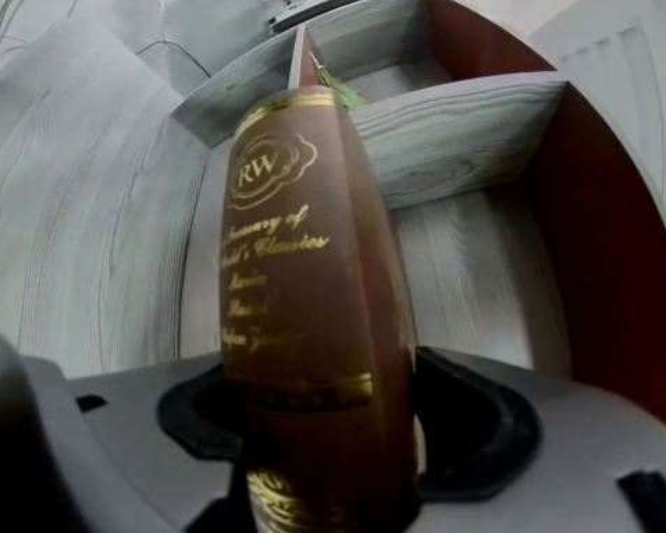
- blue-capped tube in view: N
- the book z-depth: 0.07 m
- range to the surface at (498, 226): 0.18 m
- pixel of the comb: Can't see any comb
